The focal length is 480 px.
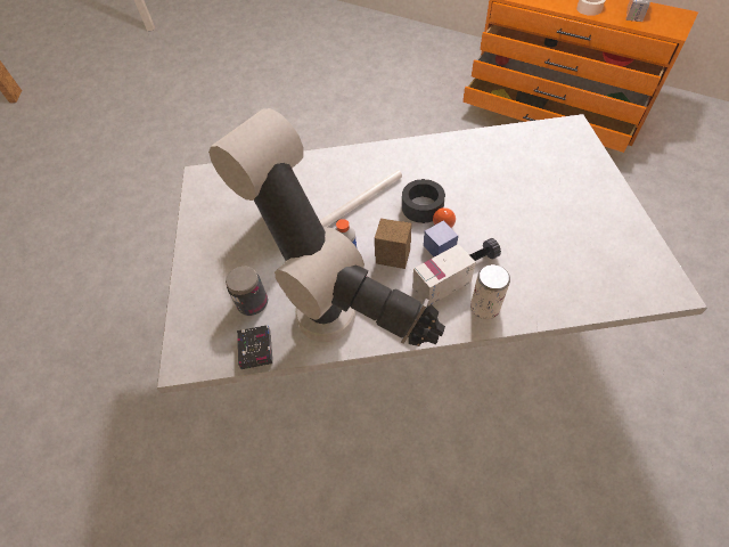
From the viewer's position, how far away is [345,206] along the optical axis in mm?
1243

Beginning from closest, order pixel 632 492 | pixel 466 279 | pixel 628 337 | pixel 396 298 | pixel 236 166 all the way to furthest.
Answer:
pixel 236 166 < pixel 396 298 < pixel 466 279 < pixel 632 492 < pixel 628 337

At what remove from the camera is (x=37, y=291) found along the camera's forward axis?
6.904ft

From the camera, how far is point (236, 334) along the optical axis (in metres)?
1.072

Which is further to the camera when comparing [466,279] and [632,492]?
[632,492]

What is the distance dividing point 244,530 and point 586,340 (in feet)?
4.548

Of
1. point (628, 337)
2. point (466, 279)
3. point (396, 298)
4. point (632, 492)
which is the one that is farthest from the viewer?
point (628, 337)

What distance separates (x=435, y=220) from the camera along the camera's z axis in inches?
46.55

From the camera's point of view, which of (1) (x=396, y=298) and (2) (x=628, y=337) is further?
(2) (x=628, y=337)

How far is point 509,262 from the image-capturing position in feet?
3.755

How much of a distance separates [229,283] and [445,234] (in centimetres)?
50.7

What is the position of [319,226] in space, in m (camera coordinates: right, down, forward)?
(-0.072, -0.076, 0.765)

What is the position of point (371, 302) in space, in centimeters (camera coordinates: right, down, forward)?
(1.2, 4.6, 75.5)

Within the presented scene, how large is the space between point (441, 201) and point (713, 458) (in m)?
1.284

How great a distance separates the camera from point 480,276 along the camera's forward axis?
0.980 meters

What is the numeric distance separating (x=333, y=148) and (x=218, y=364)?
2.351 feet

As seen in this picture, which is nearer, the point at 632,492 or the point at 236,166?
the point at 236,166

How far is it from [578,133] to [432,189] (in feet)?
1.657

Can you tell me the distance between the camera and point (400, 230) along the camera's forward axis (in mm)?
1092

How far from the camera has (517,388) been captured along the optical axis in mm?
1737

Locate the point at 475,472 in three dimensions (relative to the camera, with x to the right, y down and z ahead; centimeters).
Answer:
(36.7, 65.6, 158.0)

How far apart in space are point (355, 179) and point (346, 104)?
159.1 cm

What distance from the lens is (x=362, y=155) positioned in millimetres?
1390
